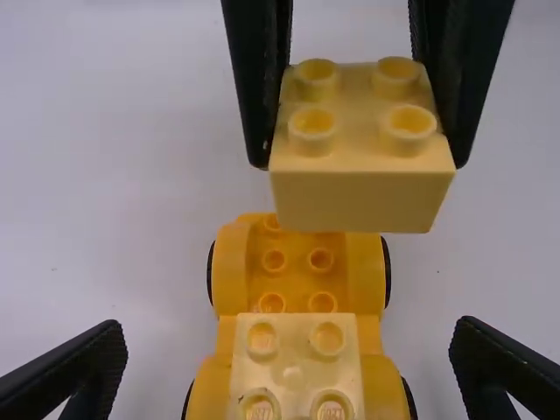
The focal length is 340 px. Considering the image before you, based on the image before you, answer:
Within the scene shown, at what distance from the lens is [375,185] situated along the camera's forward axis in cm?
6.1

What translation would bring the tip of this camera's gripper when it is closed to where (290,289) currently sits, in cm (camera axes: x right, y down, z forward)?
(0.0, -0.9, 2.0)

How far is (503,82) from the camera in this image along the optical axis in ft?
0.70

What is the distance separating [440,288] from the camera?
5.27 inches

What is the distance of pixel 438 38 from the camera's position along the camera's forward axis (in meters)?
0.07

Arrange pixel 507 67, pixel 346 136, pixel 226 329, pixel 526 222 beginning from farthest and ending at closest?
pixel 507 67 > pixel 526 222 > pixel 226 329 > pixel 346 136

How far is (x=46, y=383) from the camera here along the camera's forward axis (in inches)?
2.57

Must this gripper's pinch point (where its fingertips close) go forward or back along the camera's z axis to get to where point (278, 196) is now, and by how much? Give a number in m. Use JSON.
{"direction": "back", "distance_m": 0.029}

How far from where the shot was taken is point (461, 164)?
65 mm

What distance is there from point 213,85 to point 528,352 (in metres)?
0.22

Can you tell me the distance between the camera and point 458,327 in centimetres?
9.1

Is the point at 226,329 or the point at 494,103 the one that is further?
the point at 494,103

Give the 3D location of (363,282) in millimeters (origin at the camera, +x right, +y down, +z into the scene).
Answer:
(24, 22, 107)

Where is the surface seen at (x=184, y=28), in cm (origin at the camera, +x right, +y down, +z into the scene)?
(-8.6, -15.3, 28.1)

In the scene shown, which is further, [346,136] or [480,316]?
[480,316]

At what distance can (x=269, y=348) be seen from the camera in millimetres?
85

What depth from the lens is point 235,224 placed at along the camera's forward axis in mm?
125

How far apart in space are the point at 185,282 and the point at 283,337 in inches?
2.69

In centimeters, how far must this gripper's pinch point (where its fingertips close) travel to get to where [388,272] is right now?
3.9

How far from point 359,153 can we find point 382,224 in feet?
0.06

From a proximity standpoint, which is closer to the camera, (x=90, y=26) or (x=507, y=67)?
(x=507, y=67)

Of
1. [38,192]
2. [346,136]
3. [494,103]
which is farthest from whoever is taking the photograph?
[494,103]

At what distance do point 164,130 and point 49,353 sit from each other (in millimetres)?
153

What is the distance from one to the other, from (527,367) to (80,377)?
9.3cm

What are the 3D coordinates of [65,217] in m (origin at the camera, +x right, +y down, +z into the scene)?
(-0.109, 0.002, 0.166)

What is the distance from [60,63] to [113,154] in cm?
12.8

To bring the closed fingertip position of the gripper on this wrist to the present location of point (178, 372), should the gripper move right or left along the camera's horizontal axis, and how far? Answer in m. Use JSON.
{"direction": "left", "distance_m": 0.039}
